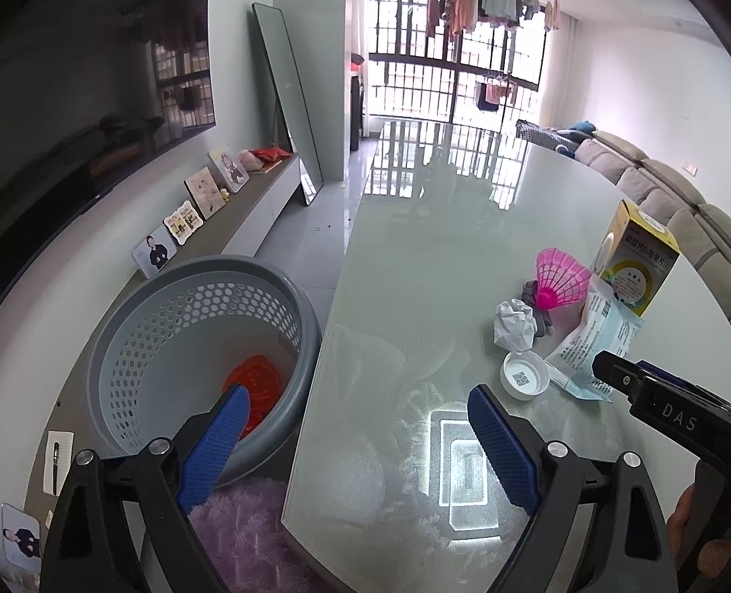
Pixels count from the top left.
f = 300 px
Query: distance camera pixel column 557, row 139
Report lengths in inches. Tell me briefly.
Result: The camera is 85.5 inches from pixel column 557, row 139.
Query: Find the distance between pixel column 328, row 279 and the camera. Report lengths in inches. Tell me briefly.
Result: It's roughly 54.8 inches from the lens.
Query: Tell me the distance between the camera and pixel column 349, row 248. Report lengths in inches. Tell me briefly.
Result: Maybe 11.9 inches.
Query: Say the depth of pixel column 280, row 541. Report lengths in inches. Tell me briefly.
Result: Around 5.7 inches.
Query: What distance separates pixel column 482, row 485 from the camera in inches? Tell me briefly.
Result: 5.5 inches.
Query: Give me the depth of pixel column 247, row 473. Report lengths in inches. Tell me briefly.
Result: Somewhere near 6.7 inches.
Query: Pixel column 299, row 242: more than 30 inches from the lens or not? Answer yes or no.
Result: yes
